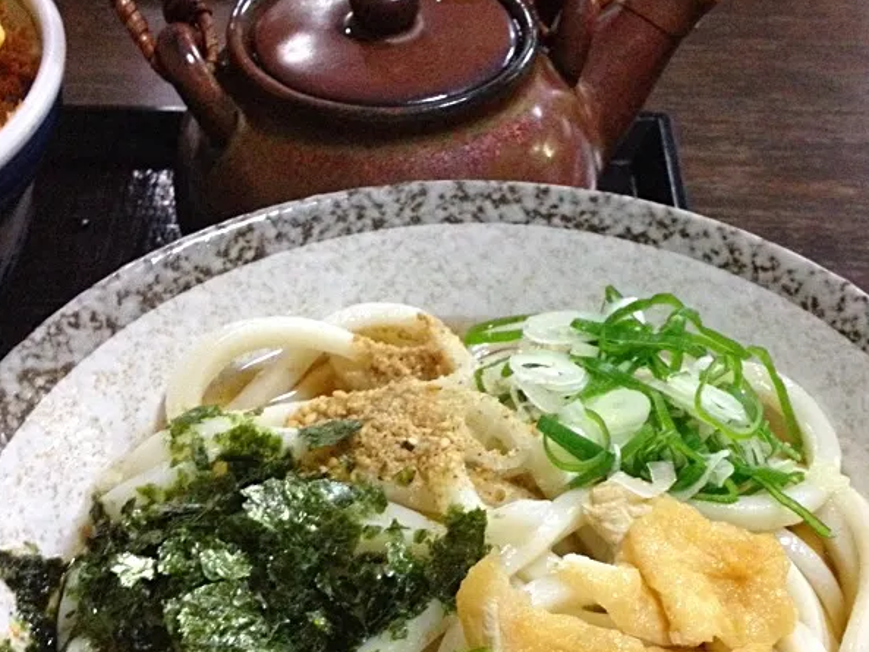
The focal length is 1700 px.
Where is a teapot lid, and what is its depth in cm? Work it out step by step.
Location: (381, 34)
Edge pixels: (229, 28), (534, 40)
Apparent size = √((534 - 229)² + (40 - 28)²) = 305 px
True size ≈ 7.8 cm
Depth = focal length · true size / apparent size = 1700 · 7.8 / 305 = 43.5 cm
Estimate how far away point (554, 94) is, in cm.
45.2
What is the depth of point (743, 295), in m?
0.423
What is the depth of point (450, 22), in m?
0.444
